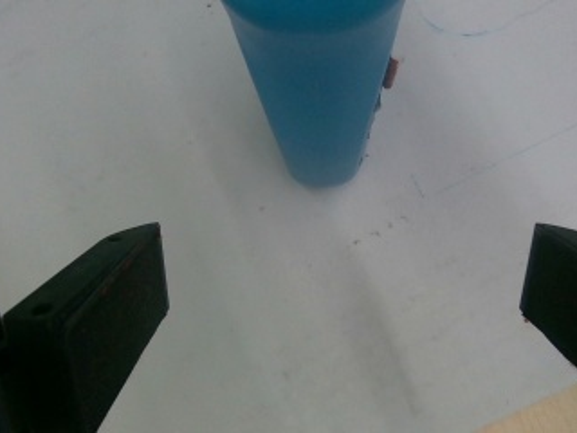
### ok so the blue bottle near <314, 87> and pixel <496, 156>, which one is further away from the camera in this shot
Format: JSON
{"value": "pixel <496, 156>"}

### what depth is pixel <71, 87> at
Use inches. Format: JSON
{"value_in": 9.8}

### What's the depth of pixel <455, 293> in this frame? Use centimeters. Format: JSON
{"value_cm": 20.9}

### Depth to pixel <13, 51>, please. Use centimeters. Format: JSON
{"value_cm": 25.7}

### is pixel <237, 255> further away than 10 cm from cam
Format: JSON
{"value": true}

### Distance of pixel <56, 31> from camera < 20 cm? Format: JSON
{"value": false}

